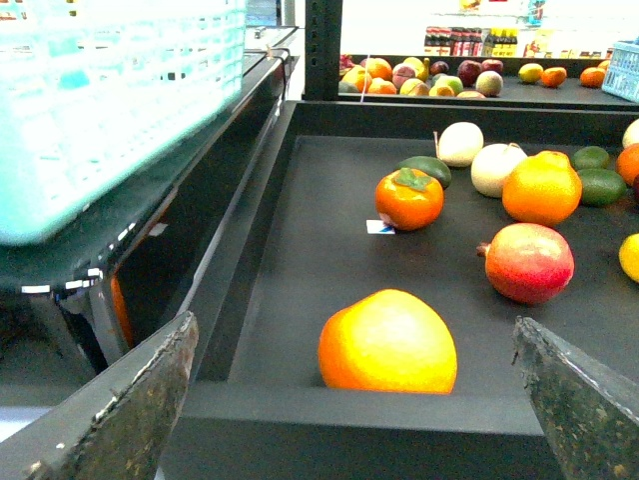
Left or right: which way must the jaws travel to line up with the pomegranate at (529,255)? Tell me briefly.
=> Going by the photo, right.
Where along the depth axis is the pomegranate at (529,255), counting from the camera? Tell me briefly.
=> Close to 14.8 in.
